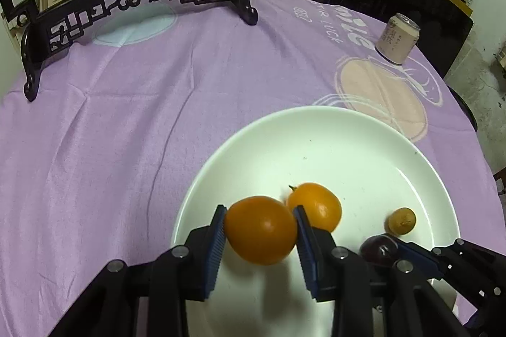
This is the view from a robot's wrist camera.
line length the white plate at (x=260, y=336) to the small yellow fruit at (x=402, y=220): 14.4 cm.
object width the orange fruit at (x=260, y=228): 3.4 cm.
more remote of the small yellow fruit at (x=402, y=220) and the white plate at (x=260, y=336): The small yellow fruit.
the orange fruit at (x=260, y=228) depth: 9.5 cm.
